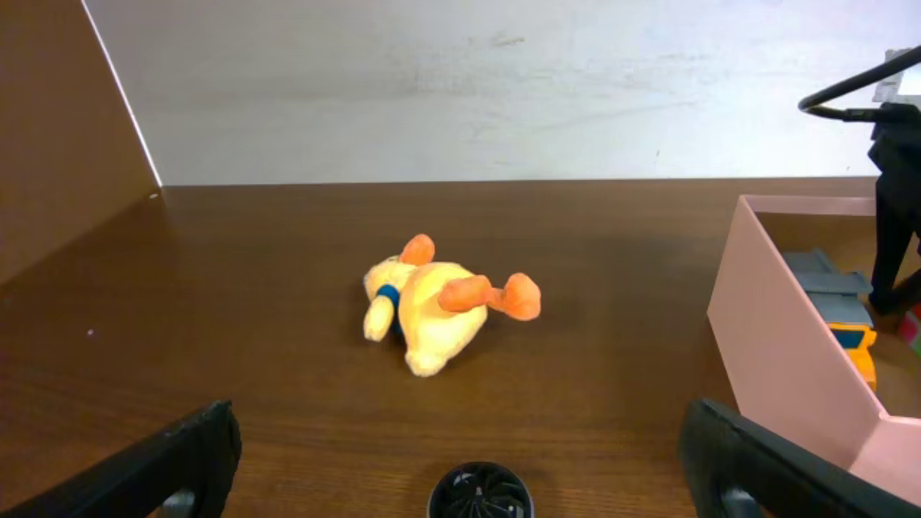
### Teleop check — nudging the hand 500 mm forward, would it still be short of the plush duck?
No

